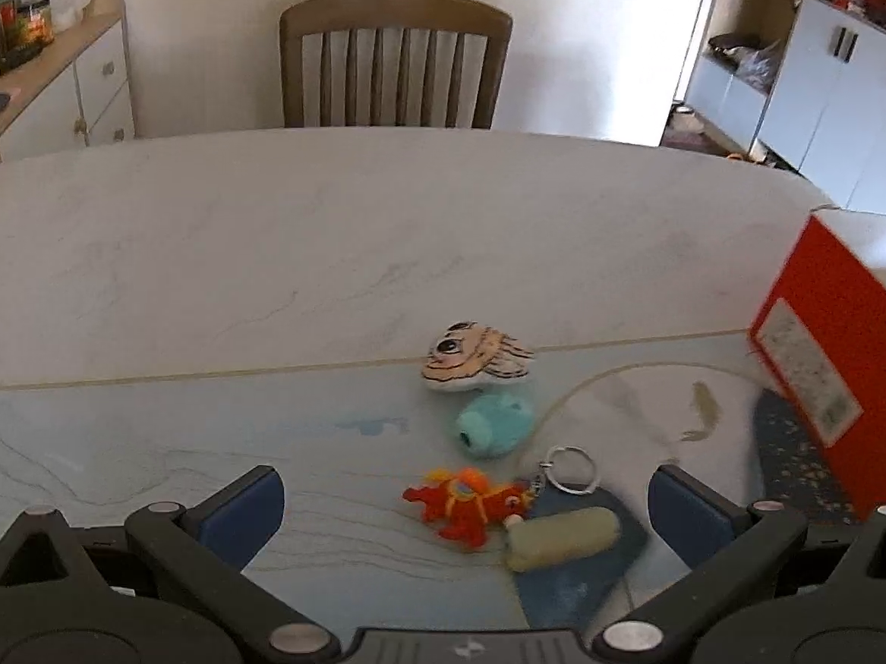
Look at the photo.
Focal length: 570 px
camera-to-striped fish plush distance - 29 cm.
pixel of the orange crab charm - 466,501
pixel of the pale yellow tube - 562,536
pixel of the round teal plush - 494,423
